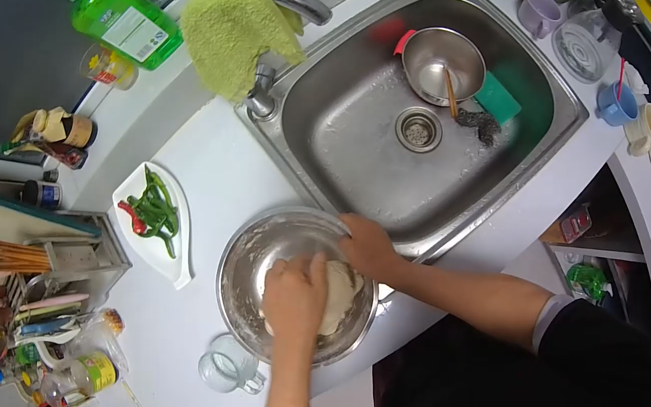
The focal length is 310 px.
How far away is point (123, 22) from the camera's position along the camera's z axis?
0.339m

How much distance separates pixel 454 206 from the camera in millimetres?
678

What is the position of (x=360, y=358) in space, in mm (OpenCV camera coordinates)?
(67, 270, 494)

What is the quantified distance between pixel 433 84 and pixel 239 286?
0.648 meters

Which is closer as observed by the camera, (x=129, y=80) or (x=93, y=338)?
(x=129, y=80)

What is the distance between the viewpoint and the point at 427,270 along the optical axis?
1.154 ft

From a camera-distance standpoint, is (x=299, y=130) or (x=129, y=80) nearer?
(x=129, y=80)

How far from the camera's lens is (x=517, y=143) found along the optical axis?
653 millimetres

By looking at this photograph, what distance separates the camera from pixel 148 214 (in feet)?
1.849

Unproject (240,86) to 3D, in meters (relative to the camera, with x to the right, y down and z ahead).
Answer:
(-0.119, -0.172, 0.414)

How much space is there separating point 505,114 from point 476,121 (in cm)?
11.8

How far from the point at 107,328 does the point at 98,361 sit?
0.293ft

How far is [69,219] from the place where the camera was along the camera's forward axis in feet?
1.593

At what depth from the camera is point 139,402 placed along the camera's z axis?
548 mm

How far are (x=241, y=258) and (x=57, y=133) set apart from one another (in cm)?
42.0

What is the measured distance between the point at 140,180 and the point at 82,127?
17.3 centimetres

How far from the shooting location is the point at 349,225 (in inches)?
16.64

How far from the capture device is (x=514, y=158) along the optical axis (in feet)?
2.156

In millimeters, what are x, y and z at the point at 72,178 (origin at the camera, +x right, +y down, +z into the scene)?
(-544, -75, 503)

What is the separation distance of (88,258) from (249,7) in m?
0.557
